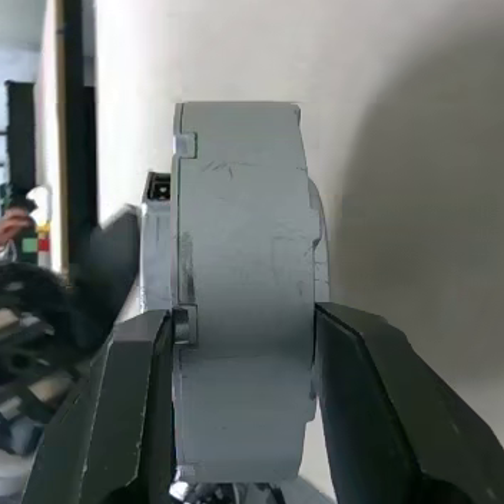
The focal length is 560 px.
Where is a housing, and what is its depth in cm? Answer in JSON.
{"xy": [239, 278], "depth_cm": 9.5}
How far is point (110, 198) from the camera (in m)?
0.602
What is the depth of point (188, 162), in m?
0.107
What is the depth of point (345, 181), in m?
0.177
